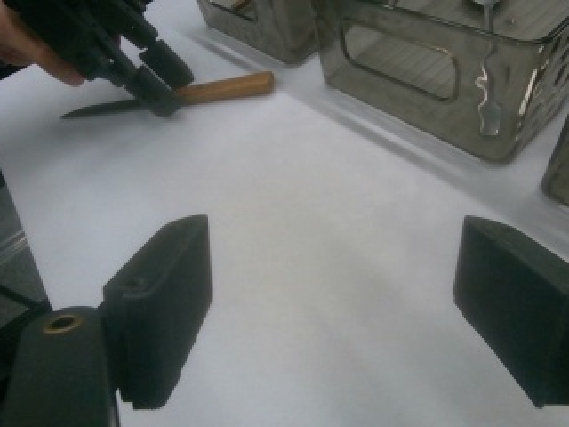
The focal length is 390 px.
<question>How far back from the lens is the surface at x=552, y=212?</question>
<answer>19.1 cm</answer>
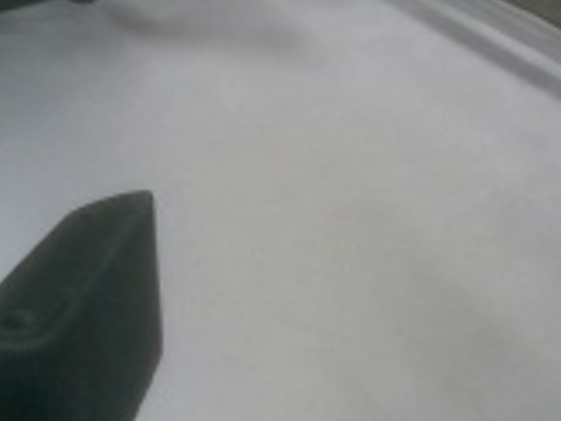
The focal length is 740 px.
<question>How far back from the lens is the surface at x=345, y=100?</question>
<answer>25.5 cm</answer>
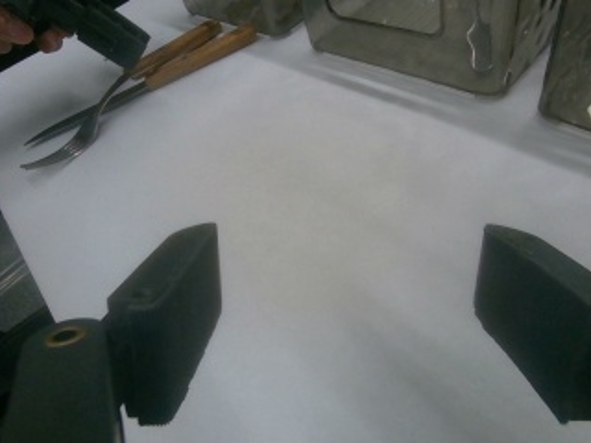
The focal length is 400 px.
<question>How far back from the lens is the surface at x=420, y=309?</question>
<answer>15.9 cm</answer>
